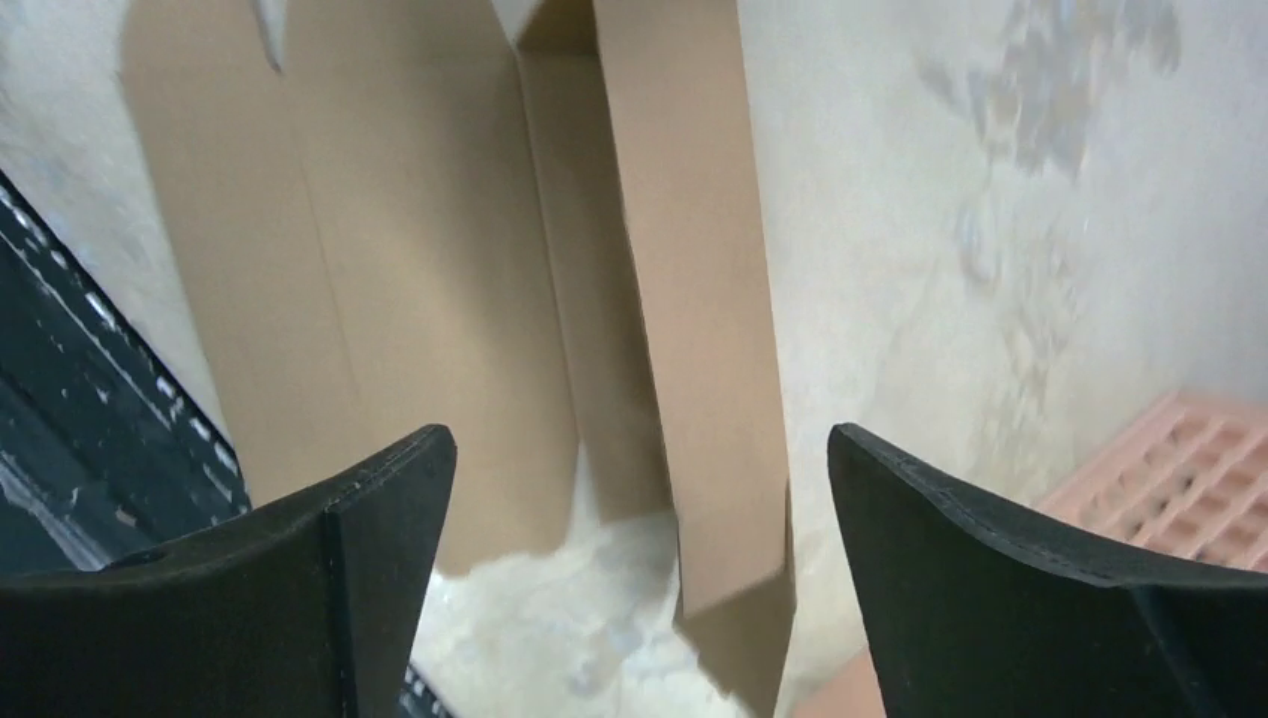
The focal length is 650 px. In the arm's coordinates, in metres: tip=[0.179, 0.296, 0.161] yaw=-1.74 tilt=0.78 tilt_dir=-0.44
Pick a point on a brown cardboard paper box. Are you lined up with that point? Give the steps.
Brown cardboard paper box: pixel (459, 201)
Where the gripper would land, going straight down: (556, 354)
Error right in the picture ~ -0.040 m
Error up in the picture ~ 0.067 m
Picture right, in the arm's axes = (cos(yaw), sin(yaw)) = (cos(-1.74), sin(-1.74)) = (-0.168, -0.986)
Picture up, in the arm's axes = (-sin(yaw), cos(yaw)) = (0.986, -0.168)
Move = error right * picture right + error up * picture up = -0.040 * (-0.168, -0.986) + 0.067 * (0.986, -0.168) = (0.073, 0.028) m
Target = tip + move = (0.179, 0.296) + (0.073, 0.028) = (0.252, 0.324) m
Distance to move = sqrt(0.073**2 + 0.028**2) = 0.078 m
Lined up (within 0.02 m)? 0.078 >= 0.02, so no
